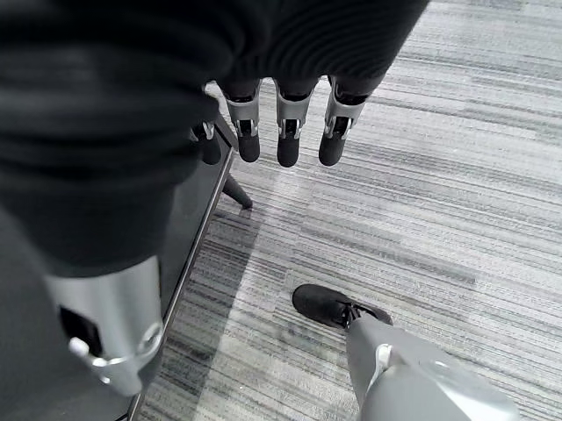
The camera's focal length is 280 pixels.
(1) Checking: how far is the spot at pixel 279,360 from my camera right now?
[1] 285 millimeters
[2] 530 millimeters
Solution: [2]
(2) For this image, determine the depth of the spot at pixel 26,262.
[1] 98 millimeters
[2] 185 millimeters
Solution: [2]
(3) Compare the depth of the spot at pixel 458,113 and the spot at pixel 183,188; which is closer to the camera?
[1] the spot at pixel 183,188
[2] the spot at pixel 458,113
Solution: [1]
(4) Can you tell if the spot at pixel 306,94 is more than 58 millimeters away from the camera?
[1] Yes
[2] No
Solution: [1]
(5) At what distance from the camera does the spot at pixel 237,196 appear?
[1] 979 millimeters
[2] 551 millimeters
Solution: [2]
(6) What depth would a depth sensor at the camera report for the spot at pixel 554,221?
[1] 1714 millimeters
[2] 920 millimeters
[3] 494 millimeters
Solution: [3]
